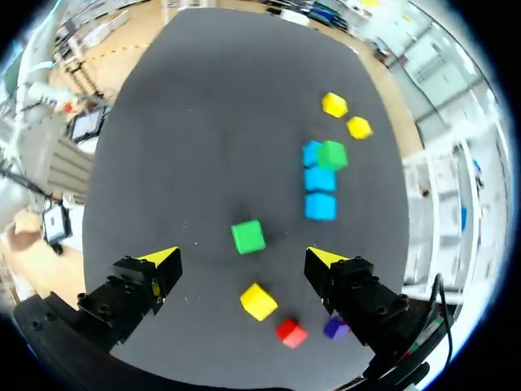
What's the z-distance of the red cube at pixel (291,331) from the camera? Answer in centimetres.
Depth: 16.9 centimetres.
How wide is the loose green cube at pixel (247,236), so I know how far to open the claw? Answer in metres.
Close to 0.034 metres.
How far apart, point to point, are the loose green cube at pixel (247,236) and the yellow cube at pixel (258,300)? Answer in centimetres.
Somewhere around 7.7 centimetres.
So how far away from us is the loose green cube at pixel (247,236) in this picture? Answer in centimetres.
Approximately 18.1 centimetres.
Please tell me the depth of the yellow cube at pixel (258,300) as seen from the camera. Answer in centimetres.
It's 16.7 centimetres away.
